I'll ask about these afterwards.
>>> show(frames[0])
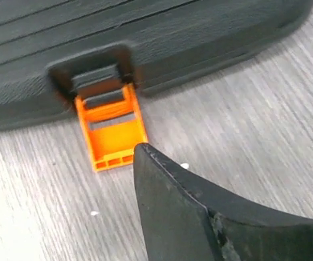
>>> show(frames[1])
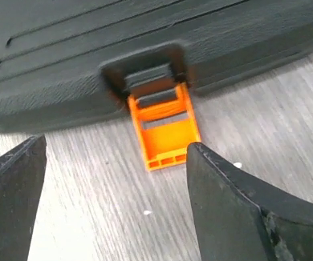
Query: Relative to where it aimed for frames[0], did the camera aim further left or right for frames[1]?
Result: Left.
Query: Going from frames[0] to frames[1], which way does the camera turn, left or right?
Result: Left.
